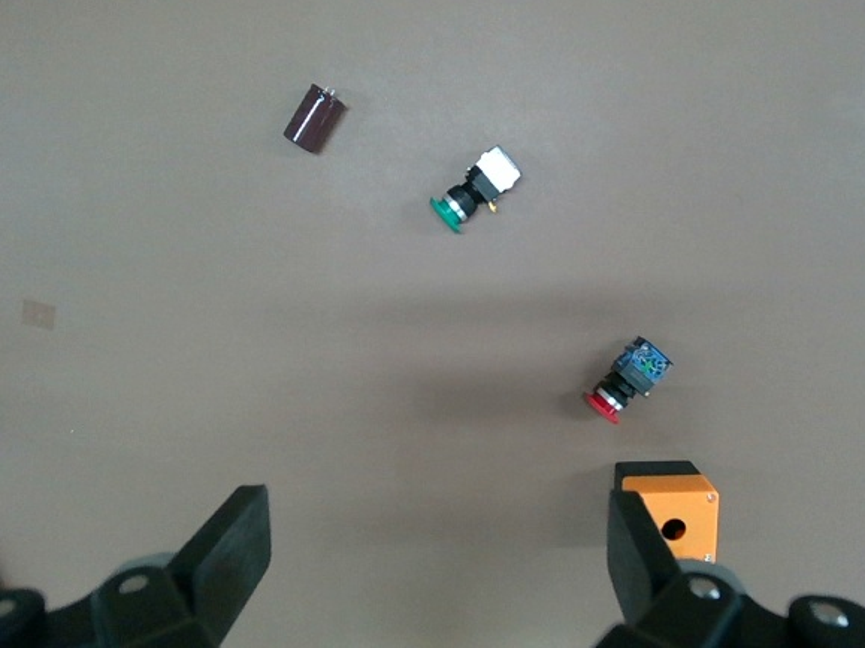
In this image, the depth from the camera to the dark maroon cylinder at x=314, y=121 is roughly 48.8 cm.
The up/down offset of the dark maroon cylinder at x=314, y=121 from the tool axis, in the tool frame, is 16.5 cm up.
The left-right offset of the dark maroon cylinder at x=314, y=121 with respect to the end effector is 12.8 cm to the left.
